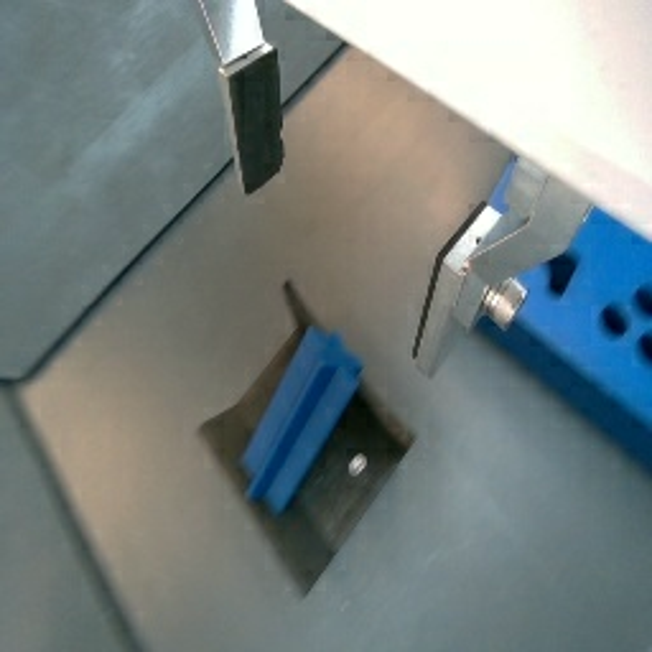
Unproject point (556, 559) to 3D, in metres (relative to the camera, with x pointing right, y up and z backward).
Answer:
(0.174, -0.128, -0.287)

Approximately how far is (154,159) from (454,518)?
1.151 ft

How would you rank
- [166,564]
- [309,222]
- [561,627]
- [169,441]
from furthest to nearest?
[309,222]
[169,441]
[166,564]
[561,627]

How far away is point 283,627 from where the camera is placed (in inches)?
11.58

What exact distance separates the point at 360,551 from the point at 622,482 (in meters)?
0.201

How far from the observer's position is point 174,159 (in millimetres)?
378

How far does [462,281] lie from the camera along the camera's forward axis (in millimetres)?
107

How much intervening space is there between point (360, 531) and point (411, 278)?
0.166m

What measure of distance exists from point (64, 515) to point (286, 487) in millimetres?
197

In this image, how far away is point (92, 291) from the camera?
0.372m

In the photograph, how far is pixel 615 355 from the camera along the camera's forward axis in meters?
0.271

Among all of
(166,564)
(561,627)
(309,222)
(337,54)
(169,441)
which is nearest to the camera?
(561,627)

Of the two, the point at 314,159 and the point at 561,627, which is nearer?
the point at 561,627

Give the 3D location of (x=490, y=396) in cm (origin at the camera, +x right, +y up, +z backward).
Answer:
(13.9, -4.3, -32.1)

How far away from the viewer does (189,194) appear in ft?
1.278

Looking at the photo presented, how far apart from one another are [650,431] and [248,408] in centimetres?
28.8

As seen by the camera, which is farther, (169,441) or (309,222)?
(309,222)

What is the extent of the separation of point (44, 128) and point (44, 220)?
2.29 inches

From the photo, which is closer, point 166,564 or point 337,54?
point 166,564

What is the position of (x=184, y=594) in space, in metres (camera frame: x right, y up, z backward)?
(-0.104, -0.157, -0.307)

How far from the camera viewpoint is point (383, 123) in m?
0.398

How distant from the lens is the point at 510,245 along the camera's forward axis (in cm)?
9.4

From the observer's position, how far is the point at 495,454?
31.0 cm
